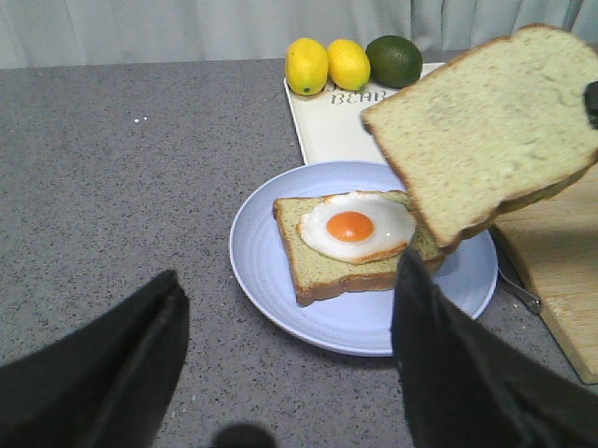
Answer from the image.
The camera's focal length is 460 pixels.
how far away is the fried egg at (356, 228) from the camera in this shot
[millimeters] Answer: From the viewpoint of this photo, the fried egg at (356, 228) is 399 mm away.
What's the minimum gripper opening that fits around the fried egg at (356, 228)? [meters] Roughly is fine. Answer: For the fried egg at (356, 228), the width is 0.10 m.
